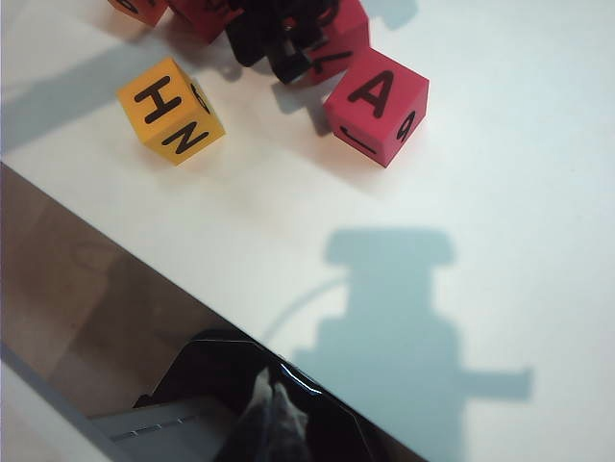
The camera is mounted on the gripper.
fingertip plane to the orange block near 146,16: 14 inches
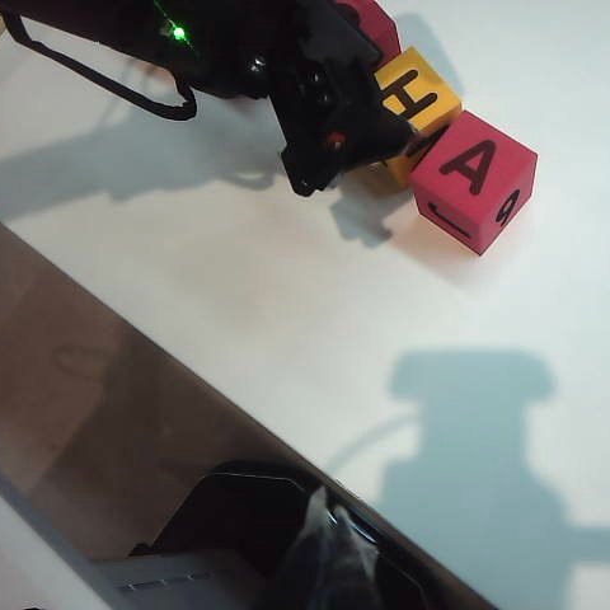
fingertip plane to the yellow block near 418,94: 11 inches
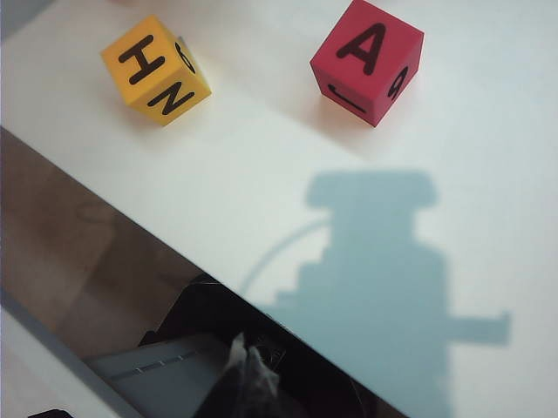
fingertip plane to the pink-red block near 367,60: 8 inches
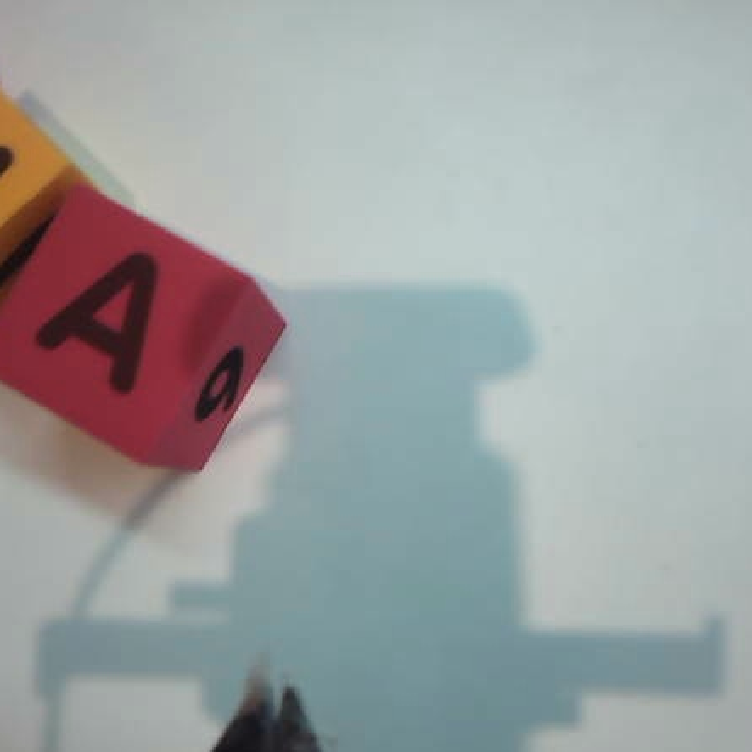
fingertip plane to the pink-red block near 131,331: 4 inches
